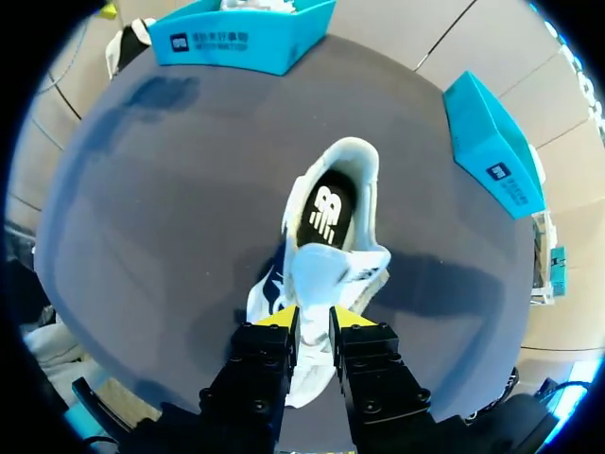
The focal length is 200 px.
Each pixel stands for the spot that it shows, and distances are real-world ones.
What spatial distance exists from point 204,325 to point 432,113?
62.9 cm

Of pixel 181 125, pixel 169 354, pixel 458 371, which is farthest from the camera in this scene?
pixel 458 371

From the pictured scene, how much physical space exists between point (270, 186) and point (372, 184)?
13.7 centimetres

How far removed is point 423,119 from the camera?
355 mm

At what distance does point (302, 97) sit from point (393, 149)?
186 millimetres

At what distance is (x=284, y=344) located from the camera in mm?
78

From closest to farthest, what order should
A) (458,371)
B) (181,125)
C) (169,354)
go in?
(169,354) → (181,125) → (458,371)

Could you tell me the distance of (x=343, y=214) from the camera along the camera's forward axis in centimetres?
21.7

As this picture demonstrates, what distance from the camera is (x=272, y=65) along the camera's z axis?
269 mm

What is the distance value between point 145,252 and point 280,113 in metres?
0.291

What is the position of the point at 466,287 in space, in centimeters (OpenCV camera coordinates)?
(29.6, 10.7, 29.9)

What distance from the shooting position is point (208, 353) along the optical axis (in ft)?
0.635

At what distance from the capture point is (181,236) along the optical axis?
0.701 feet

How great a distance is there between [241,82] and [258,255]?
0.316 meters

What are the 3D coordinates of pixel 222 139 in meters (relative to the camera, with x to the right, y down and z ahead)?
(-0.138, -0.137, 0.248)

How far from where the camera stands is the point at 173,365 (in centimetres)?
17.5

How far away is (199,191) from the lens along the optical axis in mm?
229

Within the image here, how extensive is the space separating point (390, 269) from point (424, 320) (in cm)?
11.4

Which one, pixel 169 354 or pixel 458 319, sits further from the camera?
pixel 458 319

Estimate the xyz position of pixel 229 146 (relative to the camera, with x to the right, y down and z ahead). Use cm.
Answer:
(-12.5, -12.4, 24.8)

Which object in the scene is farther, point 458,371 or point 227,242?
point 458,371

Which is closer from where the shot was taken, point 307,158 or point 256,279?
point 256,279

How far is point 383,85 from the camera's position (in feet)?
1.148
